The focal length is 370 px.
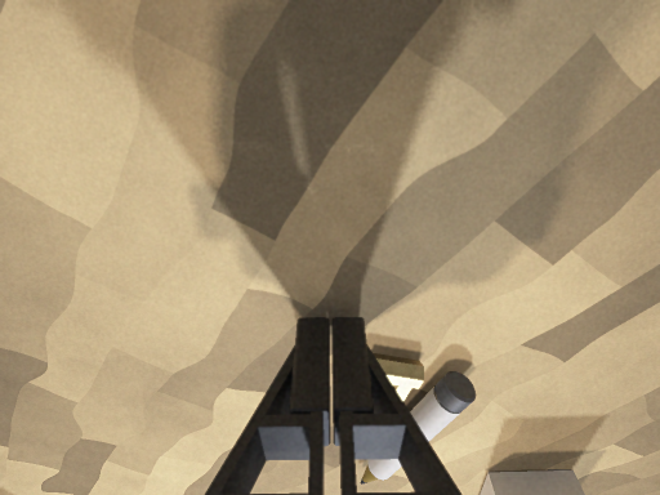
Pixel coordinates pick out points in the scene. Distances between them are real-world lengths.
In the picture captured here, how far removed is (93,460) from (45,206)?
0.15m

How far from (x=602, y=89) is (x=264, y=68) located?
0.07 metres

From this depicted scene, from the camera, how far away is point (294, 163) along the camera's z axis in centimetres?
8.8

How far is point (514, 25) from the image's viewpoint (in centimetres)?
7.1

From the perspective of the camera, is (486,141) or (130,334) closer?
(486,141)

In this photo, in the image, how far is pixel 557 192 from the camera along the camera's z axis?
92 mm

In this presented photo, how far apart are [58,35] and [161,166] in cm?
3.1

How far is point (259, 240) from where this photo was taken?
102 mm

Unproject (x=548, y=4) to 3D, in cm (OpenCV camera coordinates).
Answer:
(4.1, -4.6, 6.9)

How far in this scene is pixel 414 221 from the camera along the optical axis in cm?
9.8

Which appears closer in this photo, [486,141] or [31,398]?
[486,141]

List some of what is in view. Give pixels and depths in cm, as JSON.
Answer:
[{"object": "marker", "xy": [429, 418], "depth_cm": 13.5}]

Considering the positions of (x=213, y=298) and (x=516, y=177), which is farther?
(x=213, y=298)

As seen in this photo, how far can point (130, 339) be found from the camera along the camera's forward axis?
128mm

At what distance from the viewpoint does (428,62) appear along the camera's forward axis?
7.5 cm

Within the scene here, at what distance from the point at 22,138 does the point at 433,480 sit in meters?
0.12

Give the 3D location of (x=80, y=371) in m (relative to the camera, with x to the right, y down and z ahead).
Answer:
(-0.095, 0.047, 0.139)

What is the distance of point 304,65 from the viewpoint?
7.6cm
